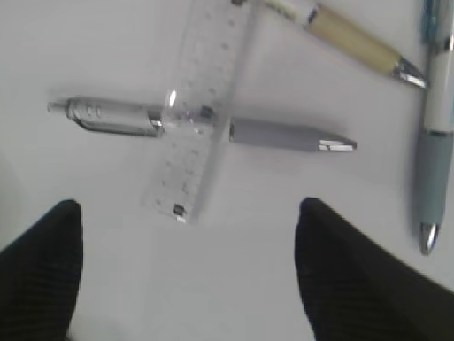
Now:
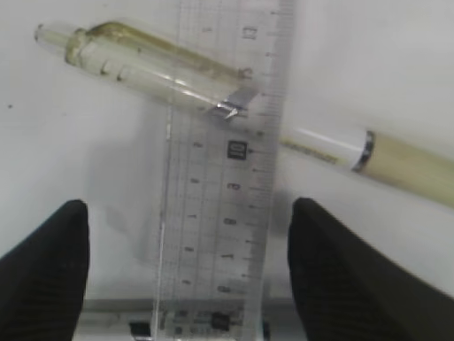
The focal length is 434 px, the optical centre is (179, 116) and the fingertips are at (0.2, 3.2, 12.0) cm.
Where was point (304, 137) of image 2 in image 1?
[278, 0]
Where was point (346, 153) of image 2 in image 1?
[301, 13]
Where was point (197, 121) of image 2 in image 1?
out of view
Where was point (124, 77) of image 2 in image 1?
out of view
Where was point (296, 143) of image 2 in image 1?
[273, 3]
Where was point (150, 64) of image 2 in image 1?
out of view
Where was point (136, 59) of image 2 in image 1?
out of view
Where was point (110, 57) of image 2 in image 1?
out of view
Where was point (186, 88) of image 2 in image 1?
out of view
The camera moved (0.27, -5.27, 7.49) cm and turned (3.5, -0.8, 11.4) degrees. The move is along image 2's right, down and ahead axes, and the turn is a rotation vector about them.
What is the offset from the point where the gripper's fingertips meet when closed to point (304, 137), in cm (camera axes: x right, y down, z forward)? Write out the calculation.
In image 1: (278, 0)
Lens distortion: small
Without the rotation = (278, 0) rotated by (-3.5, 0.8, -11.4) degrees = (261, 10)
Shift in y = 10 − 137 = -127 px
Pixels from centre = 10 − 116 = -106 px
Depth = (focal length × move down − pixels from centre × move ahead) / shift = (434 × (-5.27) − (-106) × 7.49) / (-127) = (-2287.18 − (-793.94)) / (-127) = -1493.24 / (-127) = 11.8 cm
Right of the camera = (x − centre x) × depth / focal length = (304 − 179) × 11.8 / 434 = 3.4 cm
Down from the camera = (y − centre y) × depth / focal length = (137 − 116) × 11.8 / 434 = 0.6 cm
Offset = (right, down, depth) − fingertips = (3.4, 0.6, 11.8) − (0.2, 3.2, 12.0) = (3.2, -2.6, -0.2) cm
Between the fingers? no
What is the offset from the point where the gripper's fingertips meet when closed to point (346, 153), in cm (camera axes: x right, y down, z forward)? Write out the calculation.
In image 1: (301, 13)
Lens distortion: small
Without the rotation = (301, 13) rotated by (-3.5, 0.8, -11.4) degrees = (286, 18)
Shift in y = 18 − 153 = -135 px
Pixels from centre = 18 − 116 = -98 px
Depth = (focal length × move down − pixels from centre × move ahead) / shift = (434 × (-5.27) − (-98) × 7.49) / (-135) = (-2287.18 − (-734.02)) / (-135) = -1553.16 / (-135) = 11.5 cm
Right of the camera = (x − centre x) × depth / focal length = (346 − 179) × 11.5 / 434 = 4.4 cm
Down from the camera = (y − centre y) × depth / focal length = (153 − 116) × 11.5 / 434 = 1.0 cm
Offset = (right, down, depth) − fingertips = (4.4, 1.0, 11.5) − (0.2, 3.2, 12.0) = (4.2, -2.2, -0.5) cm
Between the fingers? no
